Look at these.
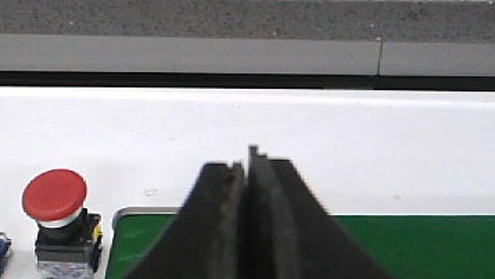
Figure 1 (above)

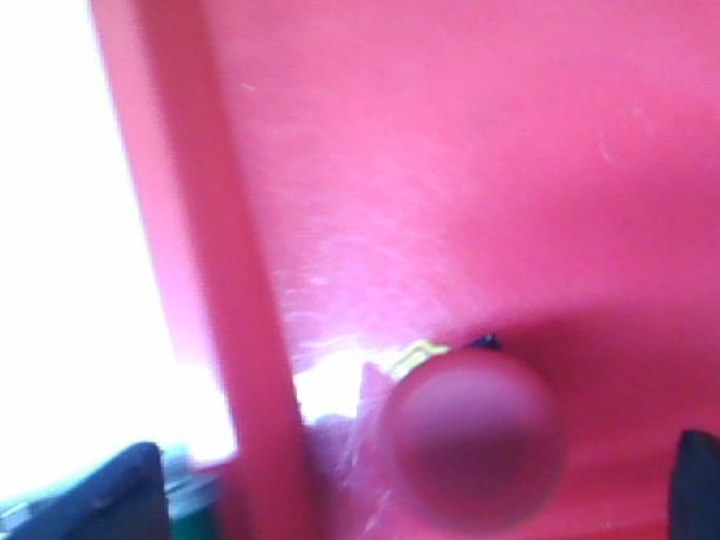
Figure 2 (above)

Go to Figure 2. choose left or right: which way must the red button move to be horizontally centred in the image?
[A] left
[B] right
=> A
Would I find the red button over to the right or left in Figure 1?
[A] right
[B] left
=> B
